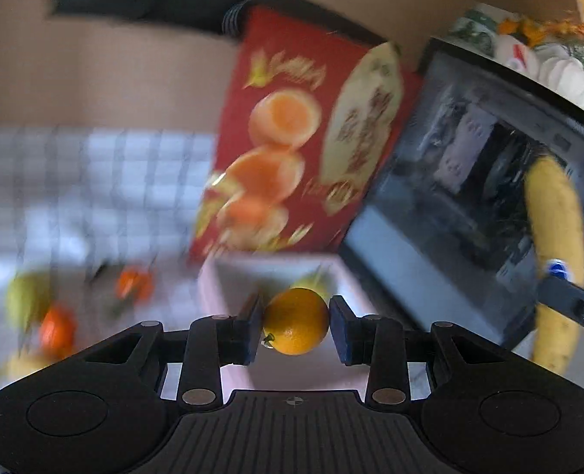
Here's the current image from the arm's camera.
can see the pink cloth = No
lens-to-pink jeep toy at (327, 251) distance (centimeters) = Not in this picture
